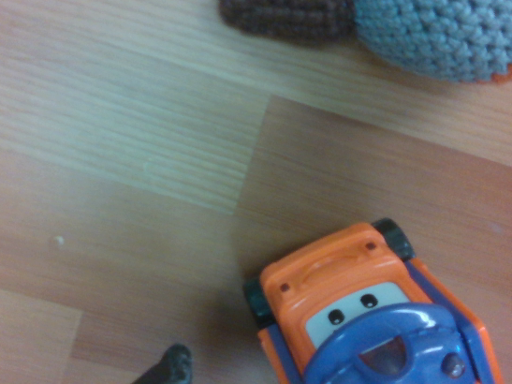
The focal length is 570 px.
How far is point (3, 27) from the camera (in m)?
0.190
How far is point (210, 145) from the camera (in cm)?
19.6
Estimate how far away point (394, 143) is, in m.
0.200
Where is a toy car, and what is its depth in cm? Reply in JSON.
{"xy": [350, 311], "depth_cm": 14.3}
